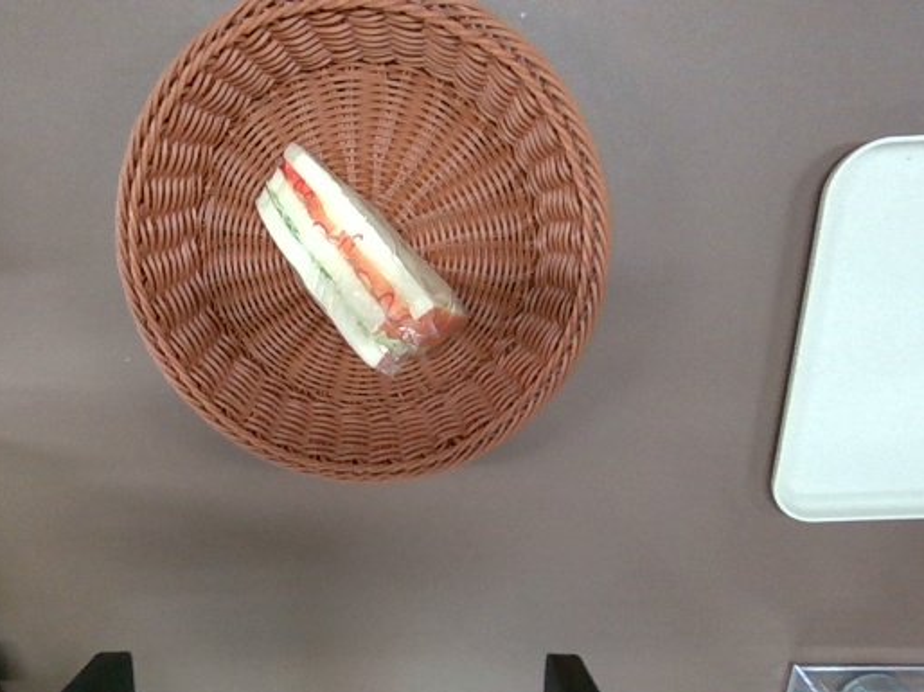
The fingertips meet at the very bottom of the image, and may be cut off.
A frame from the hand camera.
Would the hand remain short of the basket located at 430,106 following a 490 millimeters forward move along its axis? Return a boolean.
False
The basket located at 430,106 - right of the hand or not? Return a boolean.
True
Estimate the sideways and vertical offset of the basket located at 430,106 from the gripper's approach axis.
Right by 34 millimeters; up by 207 millimeters
